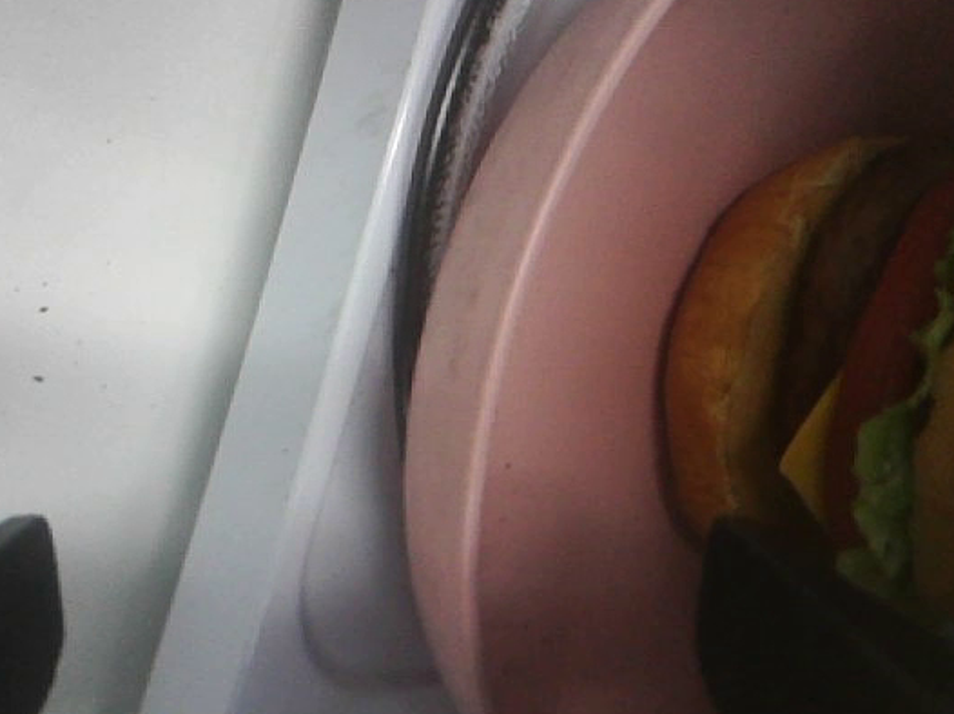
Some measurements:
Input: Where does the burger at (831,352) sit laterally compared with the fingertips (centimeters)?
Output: It's 9.6 cm right.
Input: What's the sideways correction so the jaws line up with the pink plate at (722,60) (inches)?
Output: Something like 2.9 in right.
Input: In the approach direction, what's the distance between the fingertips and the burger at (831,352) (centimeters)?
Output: Looks like 7.6 cm.
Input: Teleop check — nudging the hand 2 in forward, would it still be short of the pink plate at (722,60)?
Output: Yes
